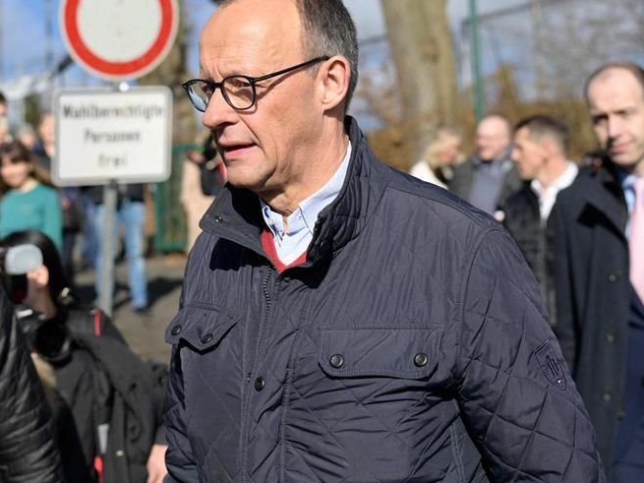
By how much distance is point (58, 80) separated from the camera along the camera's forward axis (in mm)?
24690

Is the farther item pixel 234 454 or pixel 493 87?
pixel 493 87

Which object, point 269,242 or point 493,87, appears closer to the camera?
point 269,242

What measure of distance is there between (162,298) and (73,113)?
26.7 ft

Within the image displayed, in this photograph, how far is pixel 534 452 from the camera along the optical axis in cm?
235

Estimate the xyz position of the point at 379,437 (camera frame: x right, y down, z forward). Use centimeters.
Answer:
(11, 37, 231)

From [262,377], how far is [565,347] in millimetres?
2898

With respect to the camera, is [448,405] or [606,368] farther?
[606,368]

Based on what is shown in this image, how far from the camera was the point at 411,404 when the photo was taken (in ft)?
7.62

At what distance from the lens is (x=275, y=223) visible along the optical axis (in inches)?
102

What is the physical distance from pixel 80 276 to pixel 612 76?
1352 cm

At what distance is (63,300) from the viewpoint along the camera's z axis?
508cm

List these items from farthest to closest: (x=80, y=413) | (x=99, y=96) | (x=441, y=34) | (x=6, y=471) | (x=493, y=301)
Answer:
1. (x=441, y=34)
2. (x=99, y=96)
3. (x=80, y=413)
4. (x=6, y=471)
5. (x=493, y=301)

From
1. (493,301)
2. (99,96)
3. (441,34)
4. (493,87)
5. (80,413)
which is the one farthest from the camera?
(493,87)

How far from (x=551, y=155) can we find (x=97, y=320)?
401cm

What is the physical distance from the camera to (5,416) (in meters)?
3.84

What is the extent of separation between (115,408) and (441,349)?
2.65 metres

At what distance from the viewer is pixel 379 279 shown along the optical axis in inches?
94.7

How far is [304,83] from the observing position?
2438 mm

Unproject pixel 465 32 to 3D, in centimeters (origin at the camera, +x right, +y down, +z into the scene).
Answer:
(302, -439, 2593)

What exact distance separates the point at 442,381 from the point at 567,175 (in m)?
6.08

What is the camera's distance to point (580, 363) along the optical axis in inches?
193

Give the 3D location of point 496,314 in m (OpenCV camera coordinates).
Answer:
(0.33, 0.14, 2.36)
